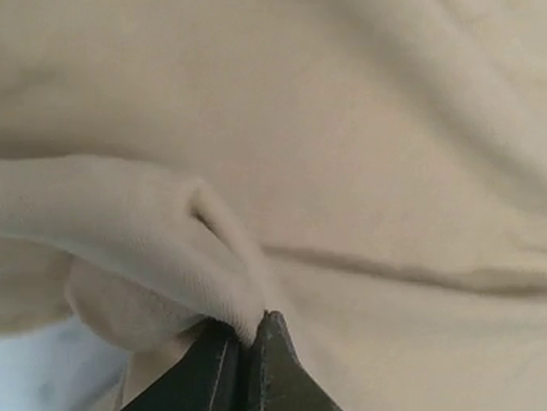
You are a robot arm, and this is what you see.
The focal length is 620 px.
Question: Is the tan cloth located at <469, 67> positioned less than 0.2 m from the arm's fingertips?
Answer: yep

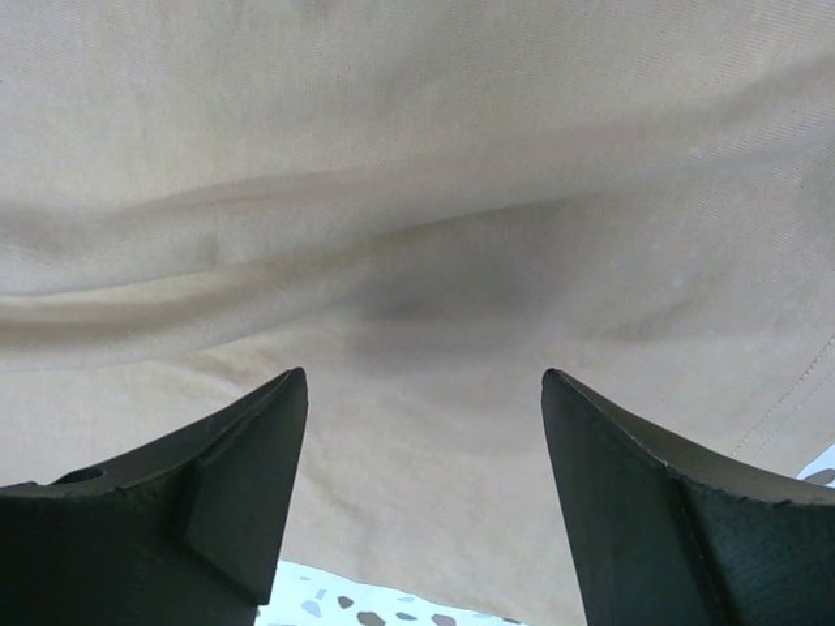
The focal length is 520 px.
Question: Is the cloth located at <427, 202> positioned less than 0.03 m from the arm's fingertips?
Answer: nope

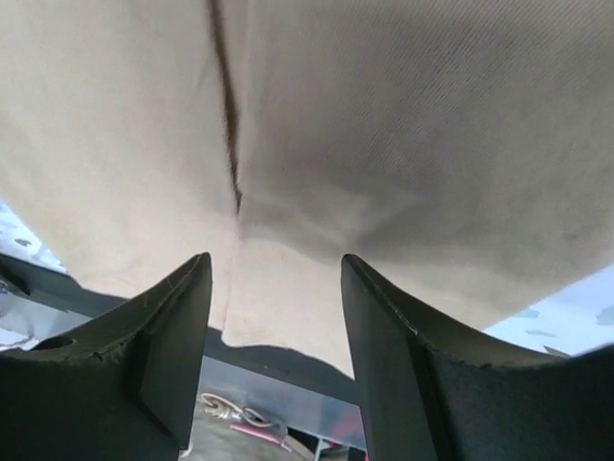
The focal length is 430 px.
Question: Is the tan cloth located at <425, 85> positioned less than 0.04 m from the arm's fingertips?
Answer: nope

